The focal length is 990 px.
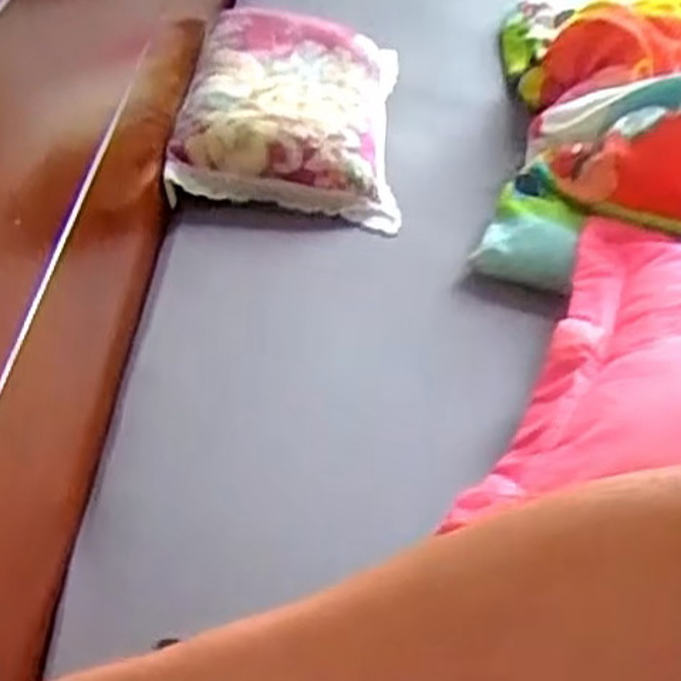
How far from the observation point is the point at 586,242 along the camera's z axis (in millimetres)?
962

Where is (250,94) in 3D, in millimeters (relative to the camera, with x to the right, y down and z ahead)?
(-96, -257, 1087)

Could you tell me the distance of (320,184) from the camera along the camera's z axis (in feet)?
3.32

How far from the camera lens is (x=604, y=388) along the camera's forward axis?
2.284 feet

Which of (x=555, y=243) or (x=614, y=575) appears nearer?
(x=614, y=575)

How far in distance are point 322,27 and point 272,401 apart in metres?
0.60

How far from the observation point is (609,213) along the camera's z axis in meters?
0.99

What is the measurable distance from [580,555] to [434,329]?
63.3 centimetres

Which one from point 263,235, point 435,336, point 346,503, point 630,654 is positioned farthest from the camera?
point 263,235

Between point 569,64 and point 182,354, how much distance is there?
64.2cm

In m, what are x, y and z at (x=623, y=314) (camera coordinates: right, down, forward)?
(0.227, -0.019, 0.814)

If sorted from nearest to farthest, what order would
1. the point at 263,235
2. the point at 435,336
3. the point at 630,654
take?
the point at 630,654, the point at 435,336, the point at 263,235

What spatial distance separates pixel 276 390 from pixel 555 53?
2.023 feet

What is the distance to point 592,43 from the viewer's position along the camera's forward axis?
3.863 feet

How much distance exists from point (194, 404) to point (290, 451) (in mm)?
89

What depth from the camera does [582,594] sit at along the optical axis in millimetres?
260

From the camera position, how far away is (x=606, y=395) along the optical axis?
687mm

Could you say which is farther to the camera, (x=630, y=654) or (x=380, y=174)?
(x=380, y=174)

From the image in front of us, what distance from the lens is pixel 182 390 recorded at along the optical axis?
0.78 meters

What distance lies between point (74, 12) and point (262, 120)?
0.858 feet

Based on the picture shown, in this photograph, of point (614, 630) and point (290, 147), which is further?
point (290, 147)

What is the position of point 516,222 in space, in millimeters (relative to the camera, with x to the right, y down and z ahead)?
(166, -109, 965)

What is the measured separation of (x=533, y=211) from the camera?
39.09 inches
